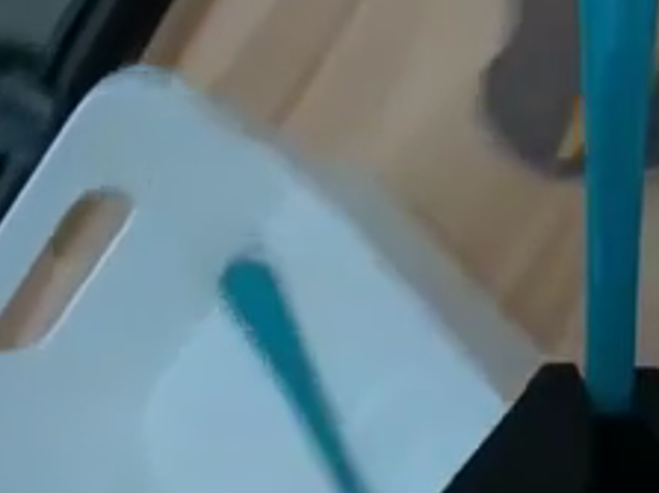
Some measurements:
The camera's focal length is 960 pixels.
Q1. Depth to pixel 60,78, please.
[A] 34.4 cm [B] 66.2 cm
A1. A

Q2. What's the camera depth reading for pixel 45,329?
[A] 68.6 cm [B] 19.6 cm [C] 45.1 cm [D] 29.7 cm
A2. D

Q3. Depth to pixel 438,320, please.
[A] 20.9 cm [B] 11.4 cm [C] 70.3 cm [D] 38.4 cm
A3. A

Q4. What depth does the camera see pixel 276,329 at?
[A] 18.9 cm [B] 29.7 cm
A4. B

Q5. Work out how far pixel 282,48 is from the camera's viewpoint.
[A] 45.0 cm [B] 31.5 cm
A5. B

